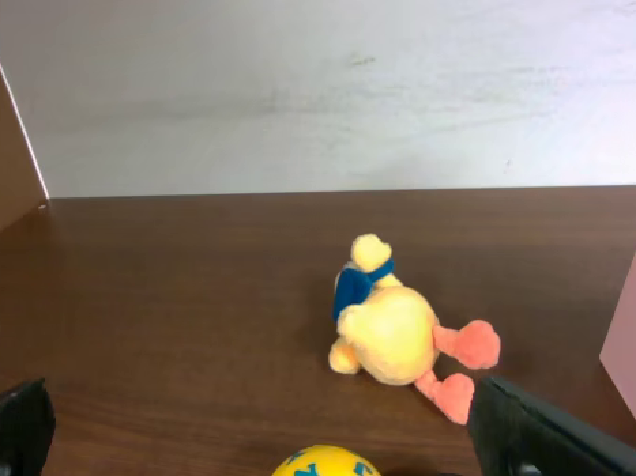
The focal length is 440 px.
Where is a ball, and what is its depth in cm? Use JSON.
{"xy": [324, 468], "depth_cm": 19.9}
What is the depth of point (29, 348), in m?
0.404
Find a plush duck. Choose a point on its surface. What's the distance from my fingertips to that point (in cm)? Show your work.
Where the fingertips would meet: at (260, 402), depth ≈ 9.5 cm
Plush duck: at (391, 342), depth ≈ 28.9 cm
Ahead = object depth − fingertip depth = 28.9 − 9.5 = 19.4 cm
Right of the fingertips ≈ 8.4 cm
Down from the fingertips ≈ 2.9 cm
Distance = √(ahead² + right² + down²) = √(19.4² + 8.4² + 2.9²) = 21.3 cm
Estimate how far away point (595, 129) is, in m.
0.520
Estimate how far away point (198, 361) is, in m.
0.363
